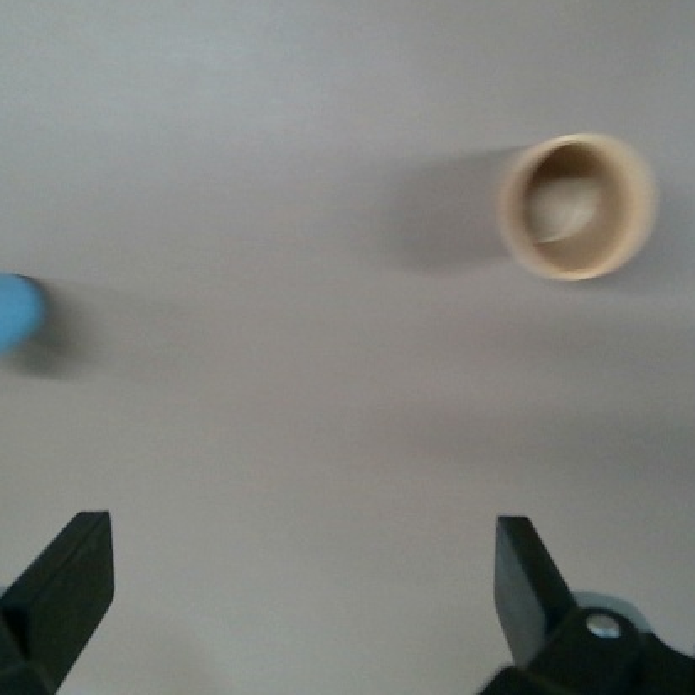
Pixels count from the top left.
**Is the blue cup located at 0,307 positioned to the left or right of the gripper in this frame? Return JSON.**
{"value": "left"}

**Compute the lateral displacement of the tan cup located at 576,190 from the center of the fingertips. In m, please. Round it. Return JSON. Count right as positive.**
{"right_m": 0.18}

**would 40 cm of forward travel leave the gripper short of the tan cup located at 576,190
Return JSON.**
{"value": false}

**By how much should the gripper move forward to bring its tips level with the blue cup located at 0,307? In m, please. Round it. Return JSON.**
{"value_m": 0.35}

